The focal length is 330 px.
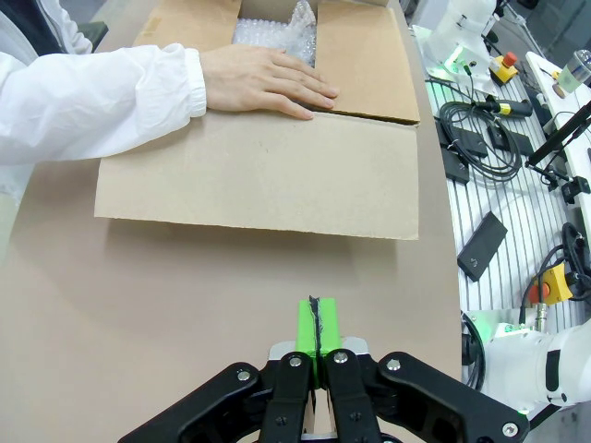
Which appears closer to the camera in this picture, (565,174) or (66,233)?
(66,233)

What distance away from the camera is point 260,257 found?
14.82 inches

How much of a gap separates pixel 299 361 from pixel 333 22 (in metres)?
0.45

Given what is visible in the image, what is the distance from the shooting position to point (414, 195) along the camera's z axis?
347 mm

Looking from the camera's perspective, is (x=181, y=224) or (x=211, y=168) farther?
(x=181, y=224)

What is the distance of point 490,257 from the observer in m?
0.57

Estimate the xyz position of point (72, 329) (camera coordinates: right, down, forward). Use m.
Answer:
(-0.257, 0.105, 0.304)

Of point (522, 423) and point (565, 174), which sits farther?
point (565, 174)

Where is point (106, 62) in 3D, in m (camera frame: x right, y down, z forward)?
(-0.182, -0.164, 0.245)

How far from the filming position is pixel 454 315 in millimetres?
394

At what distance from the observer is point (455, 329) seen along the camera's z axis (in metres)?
0.39

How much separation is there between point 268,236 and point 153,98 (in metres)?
0.20

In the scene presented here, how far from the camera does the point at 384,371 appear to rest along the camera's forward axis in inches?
3.97

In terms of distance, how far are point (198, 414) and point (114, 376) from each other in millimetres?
291

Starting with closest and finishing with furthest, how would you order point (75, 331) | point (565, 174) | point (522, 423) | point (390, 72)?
point (522, 423) → point (75, 331) → point (390, 72) → point (565, 174)

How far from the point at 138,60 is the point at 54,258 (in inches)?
9.79

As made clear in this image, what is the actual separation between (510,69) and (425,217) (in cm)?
71.3

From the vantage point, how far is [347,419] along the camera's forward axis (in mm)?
80

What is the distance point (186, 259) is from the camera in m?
0.36

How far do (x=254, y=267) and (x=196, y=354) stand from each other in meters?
0.12

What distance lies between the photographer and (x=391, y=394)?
9.8 cm

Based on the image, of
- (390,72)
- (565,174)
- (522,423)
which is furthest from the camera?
(565,174)

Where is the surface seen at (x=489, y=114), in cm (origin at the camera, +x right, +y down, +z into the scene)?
(47.6, -30.7, 70.8)
